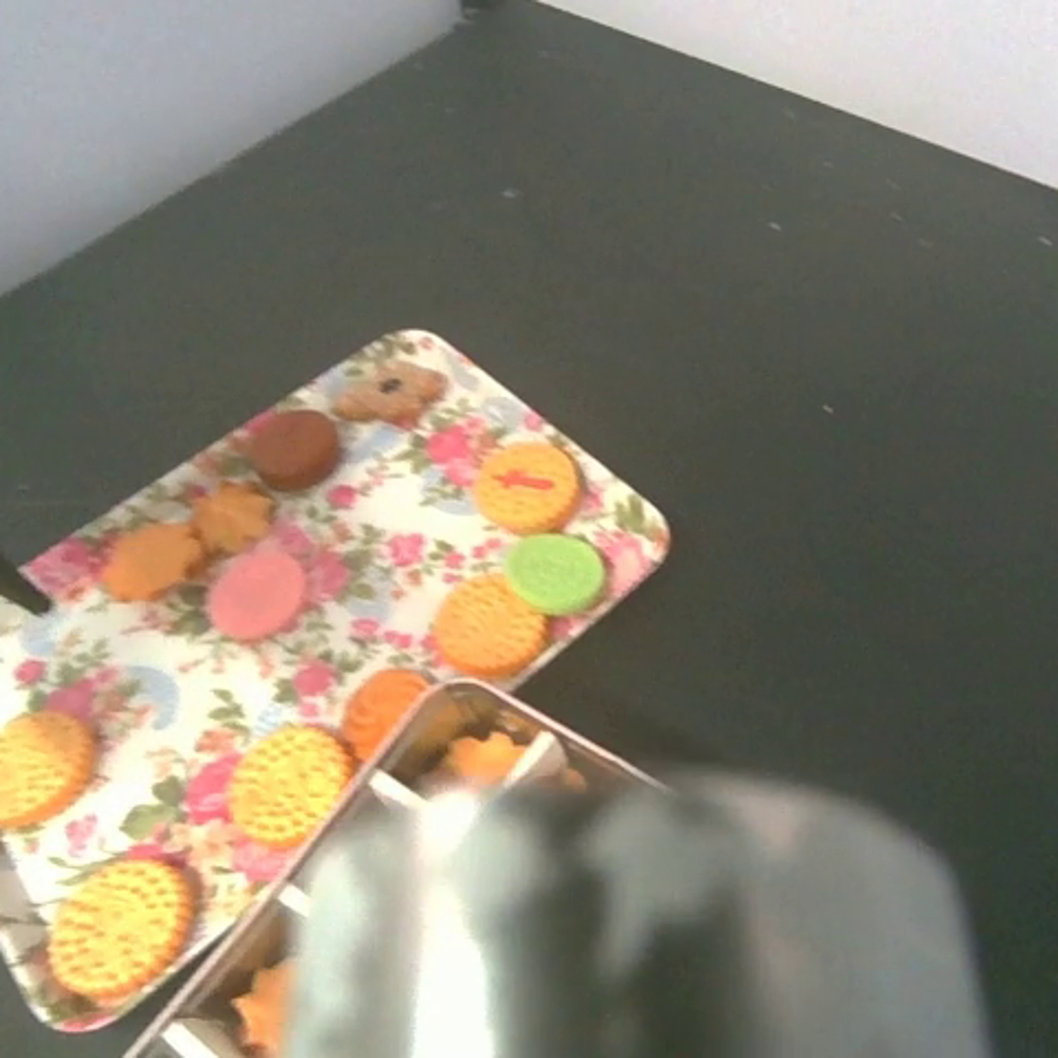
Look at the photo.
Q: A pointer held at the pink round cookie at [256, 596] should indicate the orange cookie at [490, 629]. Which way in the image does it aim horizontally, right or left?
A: Right
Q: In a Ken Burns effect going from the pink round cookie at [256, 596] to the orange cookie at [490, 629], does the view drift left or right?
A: Right
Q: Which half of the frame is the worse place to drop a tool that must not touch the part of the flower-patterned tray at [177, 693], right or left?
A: Left
